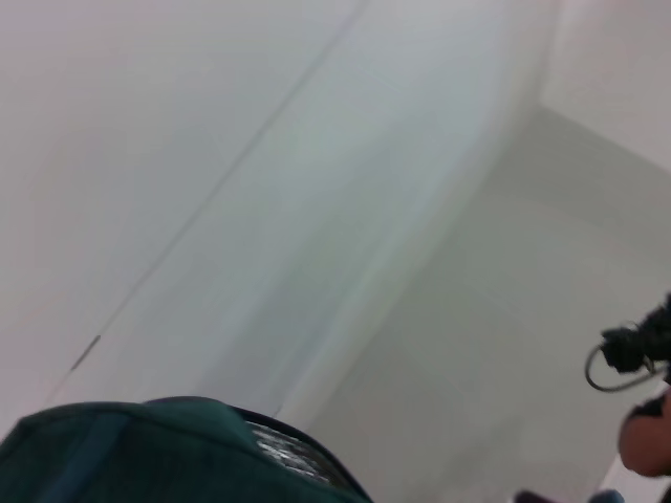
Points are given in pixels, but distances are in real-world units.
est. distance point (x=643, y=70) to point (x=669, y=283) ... 0.45 m
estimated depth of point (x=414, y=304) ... 1.49 m
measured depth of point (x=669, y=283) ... 1.36 m
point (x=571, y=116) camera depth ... 1.44 m
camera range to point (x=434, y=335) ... 1.47 m
